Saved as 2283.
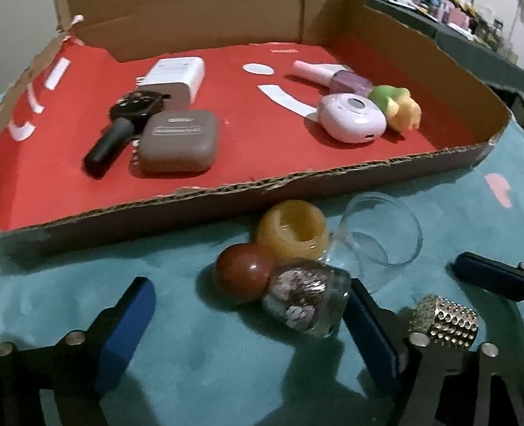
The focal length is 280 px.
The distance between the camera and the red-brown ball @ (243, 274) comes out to 4.2 in.
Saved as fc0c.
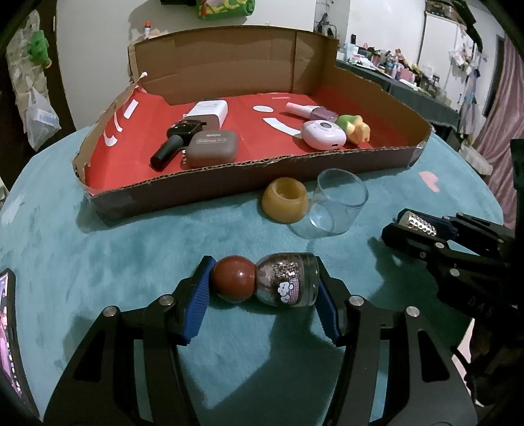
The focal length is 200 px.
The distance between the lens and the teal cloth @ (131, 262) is 4.6 in.
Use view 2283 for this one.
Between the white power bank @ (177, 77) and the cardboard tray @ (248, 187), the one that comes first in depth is the cardboard tray.
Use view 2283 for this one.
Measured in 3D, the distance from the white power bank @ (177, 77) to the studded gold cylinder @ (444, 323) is 9.0 in.
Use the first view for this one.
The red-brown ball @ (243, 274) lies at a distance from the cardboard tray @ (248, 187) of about 1.3 in.
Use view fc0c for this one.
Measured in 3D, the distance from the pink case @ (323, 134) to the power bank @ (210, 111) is 5.2 in.
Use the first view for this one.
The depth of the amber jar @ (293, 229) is 5.0 in.
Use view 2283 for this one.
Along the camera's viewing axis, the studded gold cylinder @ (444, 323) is 3.7 in out.
